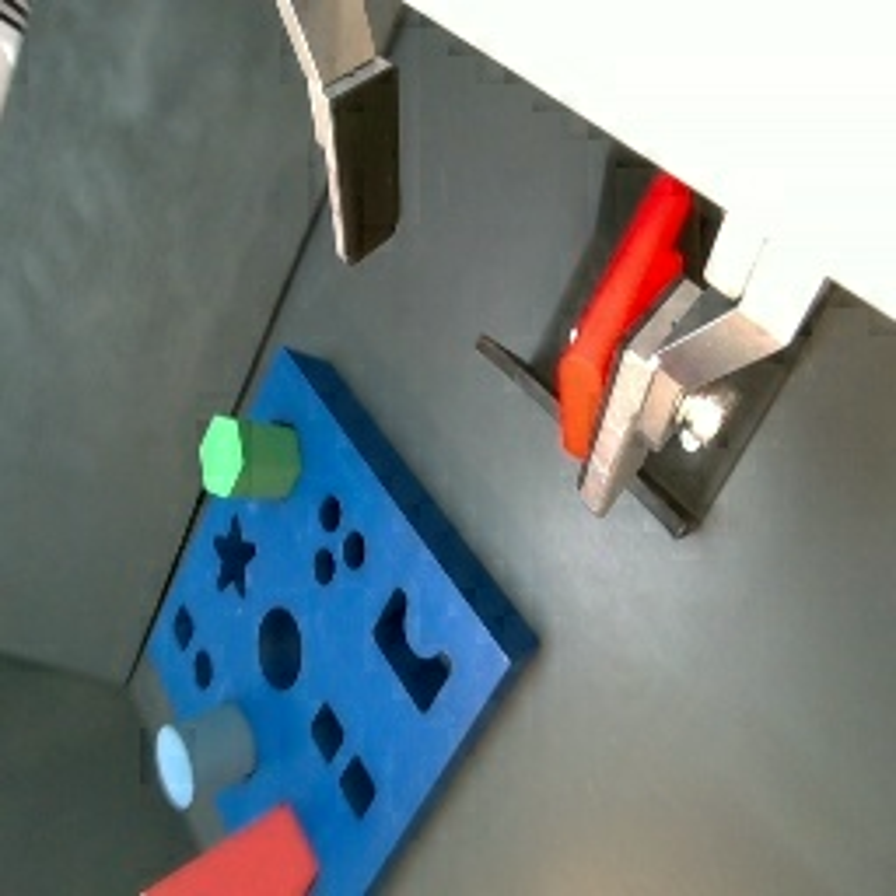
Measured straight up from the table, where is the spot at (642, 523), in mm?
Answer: 0 mm.
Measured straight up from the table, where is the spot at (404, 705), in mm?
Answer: 49 mm.
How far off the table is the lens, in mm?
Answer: 327 mm.
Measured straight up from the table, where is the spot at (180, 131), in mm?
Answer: 87 mm.
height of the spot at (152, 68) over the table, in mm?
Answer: 108 mm.
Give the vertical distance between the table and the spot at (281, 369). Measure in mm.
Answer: 49 mm.
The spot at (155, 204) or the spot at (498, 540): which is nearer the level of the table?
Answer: The spot at (498, 540).
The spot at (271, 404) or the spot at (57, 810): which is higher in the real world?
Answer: The spot at (57, 810).
